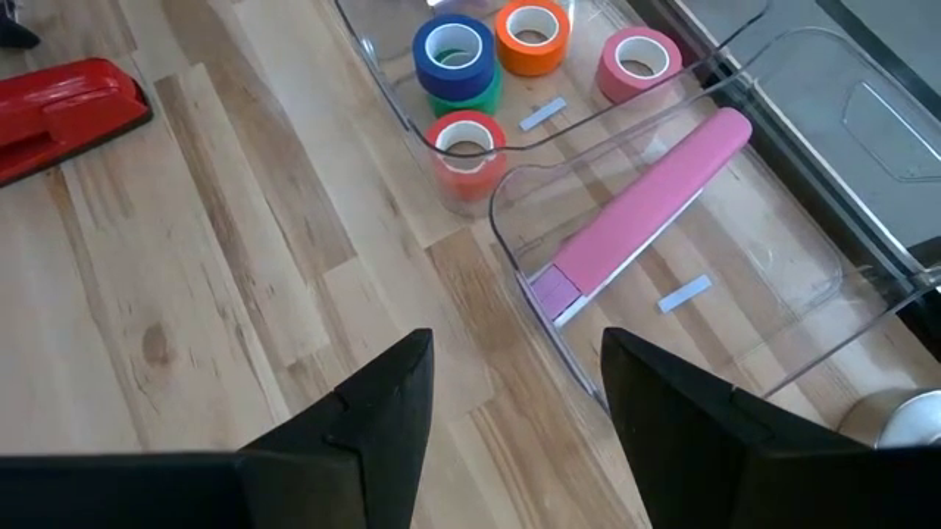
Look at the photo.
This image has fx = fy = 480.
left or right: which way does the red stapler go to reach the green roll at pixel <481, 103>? Right.
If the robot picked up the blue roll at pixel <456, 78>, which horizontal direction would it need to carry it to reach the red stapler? Left.
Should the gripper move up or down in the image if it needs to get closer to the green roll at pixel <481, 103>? Up.
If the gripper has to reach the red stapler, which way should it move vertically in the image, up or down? Up.
